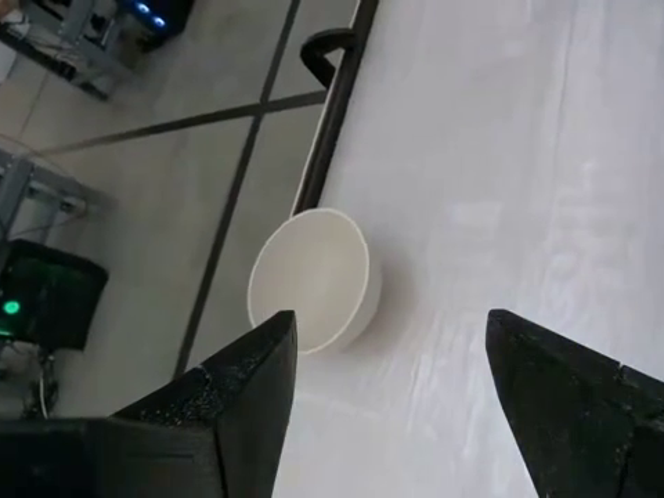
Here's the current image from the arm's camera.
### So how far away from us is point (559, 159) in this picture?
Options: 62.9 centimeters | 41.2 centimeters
41.2 centimeters

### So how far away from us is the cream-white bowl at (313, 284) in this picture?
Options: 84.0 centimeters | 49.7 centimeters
49.7 centimeters

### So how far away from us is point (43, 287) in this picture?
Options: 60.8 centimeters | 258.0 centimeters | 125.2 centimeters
258.0 centimeters

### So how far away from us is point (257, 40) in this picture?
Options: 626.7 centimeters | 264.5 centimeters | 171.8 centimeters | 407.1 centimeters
264.5 centimeters

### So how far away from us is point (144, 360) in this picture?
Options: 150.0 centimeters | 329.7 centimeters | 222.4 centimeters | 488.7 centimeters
222.4 centimeters

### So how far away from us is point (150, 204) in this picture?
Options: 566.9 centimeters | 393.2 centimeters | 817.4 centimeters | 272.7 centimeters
272.7 centimeters

